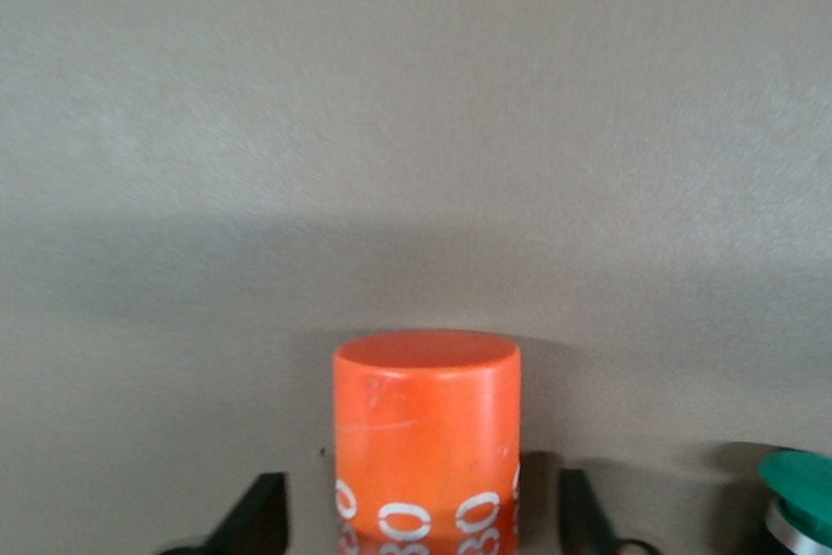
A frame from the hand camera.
<question>How far are you from the orange cylinder @ (426,418)? Measure from the fingertips.</question>
<answer>Around 0.057 m, I'd say.</answer>
